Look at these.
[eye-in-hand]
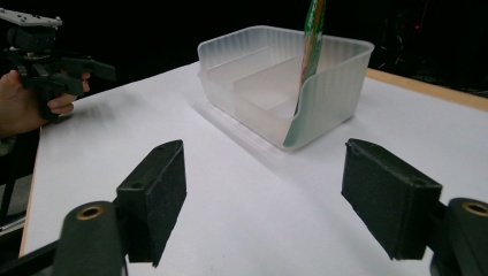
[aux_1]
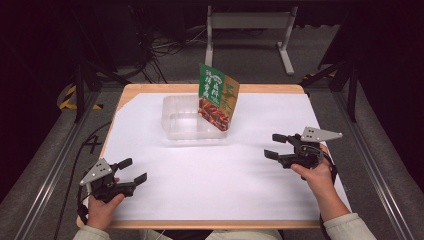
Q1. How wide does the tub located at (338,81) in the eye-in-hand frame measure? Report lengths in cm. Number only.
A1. 23.5

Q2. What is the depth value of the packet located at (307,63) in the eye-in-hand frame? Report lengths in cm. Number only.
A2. 24.0

